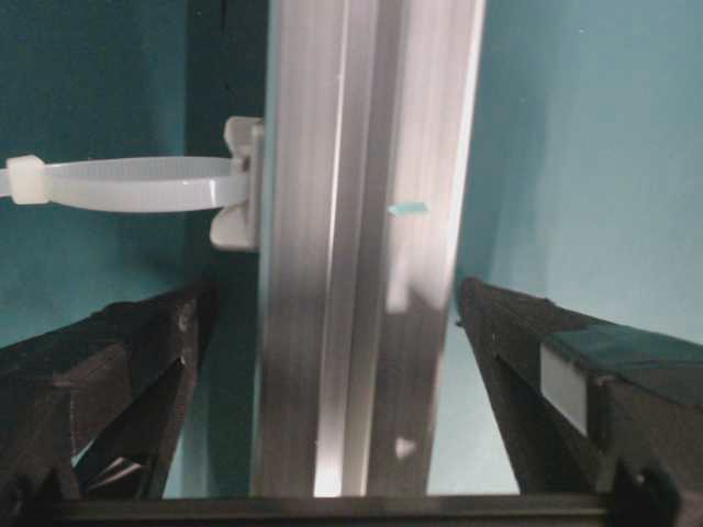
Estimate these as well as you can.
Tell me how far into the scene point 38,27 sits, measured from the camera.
about 5.9 inches

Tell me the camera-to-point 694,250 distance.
about 6.6 inches

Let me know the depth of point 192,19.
about 5.9 inches

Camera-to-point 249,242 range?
about 5.1 inches

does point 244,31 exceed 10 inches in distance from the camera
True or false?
false

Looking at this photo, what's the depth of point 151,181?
about 4.1 inches

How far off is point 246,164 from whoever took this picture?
about 4.9 inches

